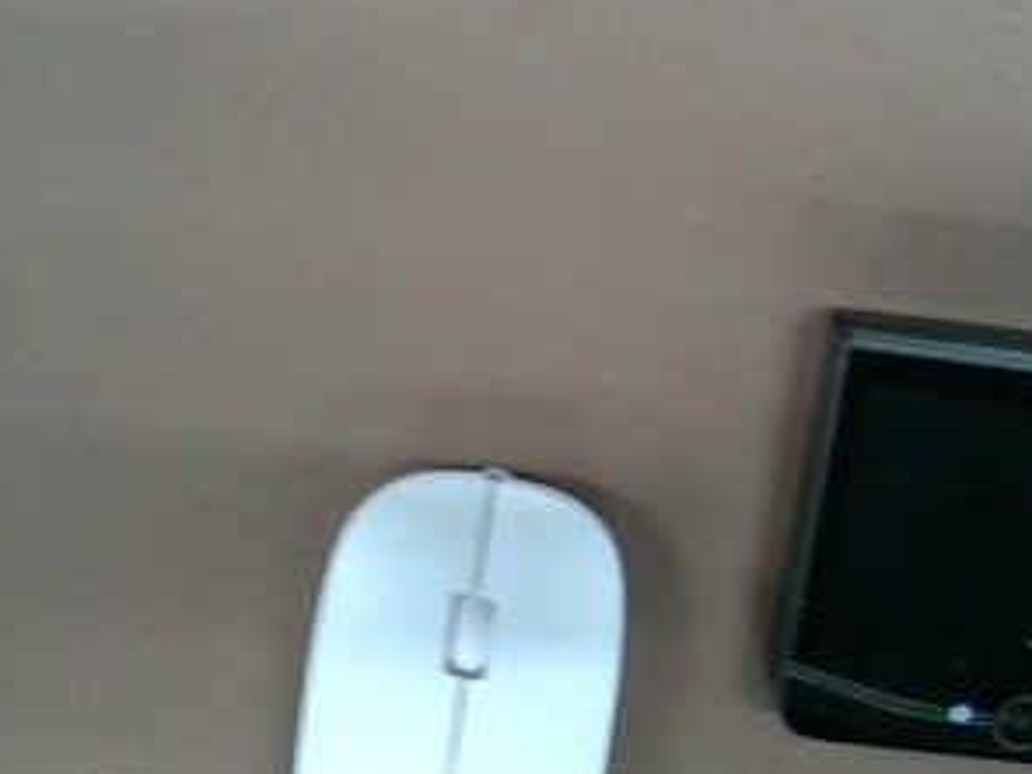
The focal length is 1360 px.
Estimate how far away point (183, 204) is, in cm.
24.4
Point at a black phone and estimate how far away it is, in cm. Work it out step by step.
Position in the image: (995, 537)
Edge pixels: (967, 754), (1028, 335)
Size in pixels = √((1028 - 967)² + (754 - 335)²) = 423 px
Real size ≈ 8.3 cm
Depth = focal length · real size / size in pixels = 1360 · 8.3 / 423 = 26.7 cm
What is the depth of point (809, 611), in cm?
25.4
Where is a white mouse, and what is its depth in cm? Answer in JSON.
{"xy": [460, 723], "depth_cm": 24.7}
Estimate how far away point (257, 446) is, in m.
0.26
